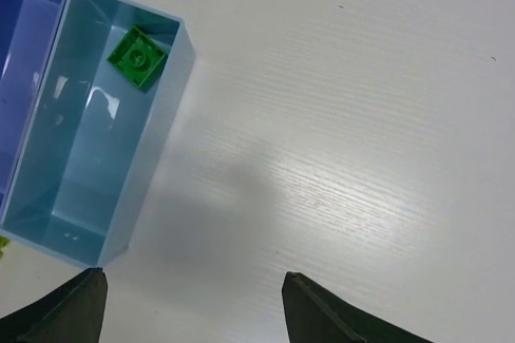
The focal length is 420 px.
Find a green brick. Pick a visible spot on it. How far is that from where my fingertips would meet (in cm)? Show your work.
Where the fingertips would meet: pixel (190, 281), depth ≈ 14.9 cm
Green brick: pixel (138, 57), depth ≈ 30.9 cm
Ahead = object depth - fingertip depth = 30.9 - 14.9 = 16.0 cm
Right of the fingertips ≈ -4.2 cm
Down from the fingertips ≈ -14.4 cm
Total distance = sqrt(ahead^2 + right^2 + down^2) = sqrt(16.0^2 + (-4.2)^2 + (-14.4)^2) = 21.9 cm
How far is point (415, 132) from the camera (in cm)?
30.5
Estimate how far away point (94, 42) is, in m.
0.301
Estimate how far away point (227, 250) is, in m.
0.331
